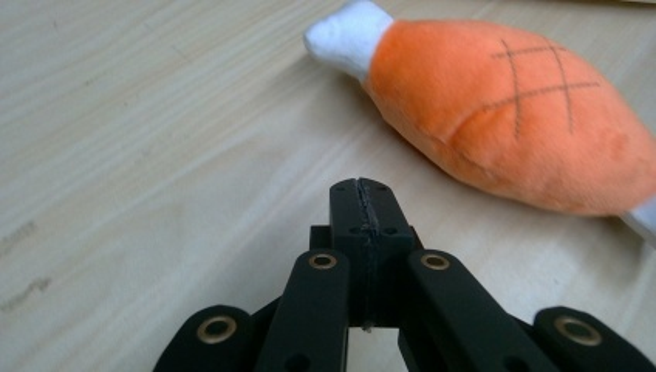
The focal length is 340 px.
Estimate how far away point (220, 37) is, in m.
0.196
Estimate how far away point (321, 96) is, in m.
0.181
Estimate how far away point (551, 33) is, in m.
0.209
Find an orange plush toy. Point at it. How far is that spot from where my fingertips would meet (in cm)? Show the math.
Where the fingertips would meet: at (356, 208), depth ≈ 11.4 cm
Orange plush toy: at (511, 112), depth ≈ 12.6 cm
Forward = object depth - fingertip depth = 12.6 - 11.4 = 1.2 cm
Right of the fingertips ≈ 6.0 cm
Down from the fingertips ≈ -3.5 cm
Total distance = √(forward² + right² + down²) = √(1.2² + 6.0² + (-3.5)²) = 7.0 cm
